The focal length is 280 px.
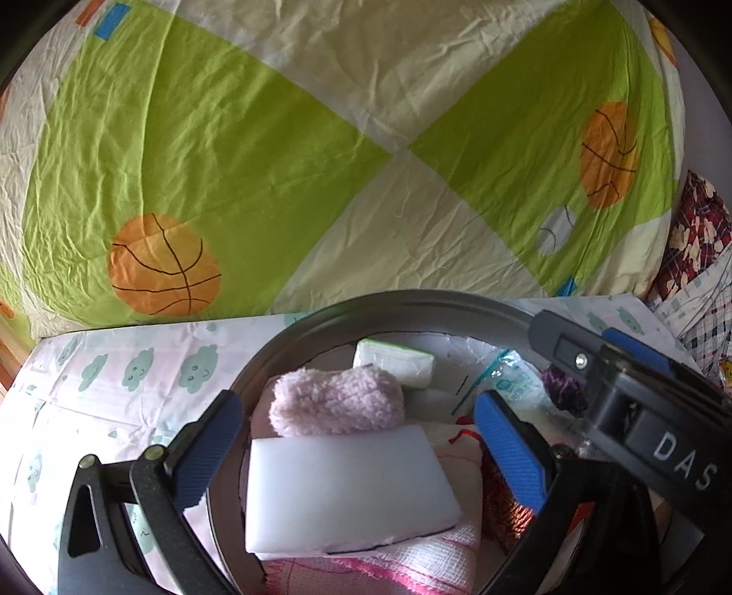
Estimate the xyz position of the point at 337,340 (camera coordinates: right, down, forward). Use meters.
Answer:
(-0.018, 0.024, 0.242)

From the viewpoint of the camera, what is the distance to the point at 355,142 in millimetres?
195

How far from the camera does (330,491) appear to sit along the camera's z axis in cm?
8.9

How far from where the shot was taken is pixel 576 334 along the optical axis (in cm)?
8.5

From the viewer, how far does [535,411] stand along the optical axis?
0.439 feet

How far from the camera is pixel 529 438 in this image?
70 mm

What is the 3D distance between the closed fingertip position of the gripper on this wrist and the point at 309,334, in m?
0.096

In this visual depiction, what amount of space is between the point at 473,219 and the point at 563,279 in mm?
189

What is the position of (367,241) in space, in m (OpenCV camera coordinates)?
(0.009, -0.072, 0.278)

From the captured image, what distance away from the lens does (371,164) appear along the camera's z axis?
0.213 meters

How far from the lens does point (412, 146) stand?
0.207 metres

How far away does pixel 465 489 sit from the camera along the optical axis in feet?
0.363

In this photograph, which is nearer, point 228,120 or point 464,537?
point 464,537

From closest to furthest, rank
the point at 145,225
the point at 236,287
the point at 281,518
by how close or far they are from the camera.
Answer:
1. the point at 281,518
2. the point at 145,225
3. the point at 236,287

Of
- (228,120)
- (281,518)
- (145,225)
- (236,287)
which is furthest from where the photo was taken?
(236,287)

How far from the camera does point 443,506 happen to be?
0.290 ft

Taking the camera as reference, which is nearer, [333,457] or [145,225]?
[333,457]

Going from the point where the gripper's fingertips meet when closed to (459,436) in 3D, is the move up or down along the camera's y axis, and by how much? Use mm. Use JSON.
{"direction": "down", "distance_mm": 34}

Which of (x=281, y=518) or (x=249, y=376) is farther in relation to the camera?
(x=249, y=376)

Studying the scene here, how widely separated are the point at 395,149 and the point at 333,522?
0.252m

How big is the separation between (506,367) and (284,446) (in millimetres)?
147

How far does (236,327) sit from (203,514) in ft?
0.682

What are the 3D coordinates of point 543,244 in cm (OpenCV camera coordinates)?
(23.2, -8.5, 28.7)

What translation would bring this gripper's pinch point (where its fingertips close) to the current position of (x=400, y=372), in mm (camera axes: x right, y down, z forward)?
(27, 2, 38)

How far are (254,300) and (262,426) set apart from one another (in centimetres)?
18.1

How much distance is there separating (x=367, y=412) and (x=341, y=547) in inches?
2.42

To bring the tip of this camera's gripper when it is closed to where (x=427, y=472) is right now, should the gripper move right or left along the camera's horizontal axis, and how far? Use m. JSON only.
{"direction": "right", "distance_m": 0.030}
